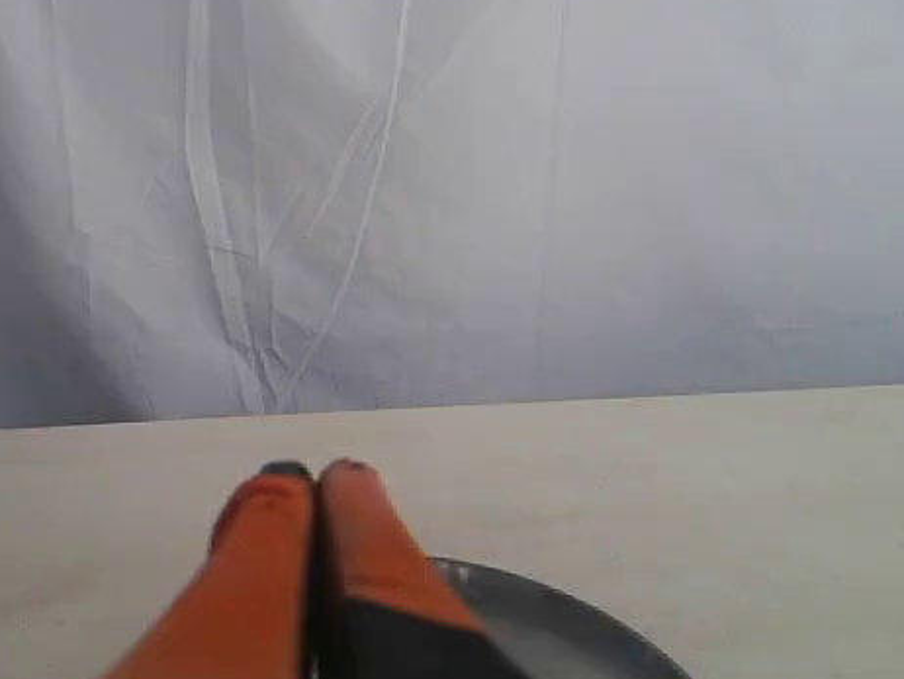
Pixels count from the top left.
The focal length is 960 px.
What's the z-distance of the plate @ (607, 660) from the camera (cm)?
The plate @ (607, 660) sits about 40.7 centimetres away.
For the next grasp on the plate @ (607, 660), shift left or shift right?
right
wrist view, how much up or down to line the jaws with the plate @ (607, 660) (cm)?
Offset is 22.3 centimetres down.
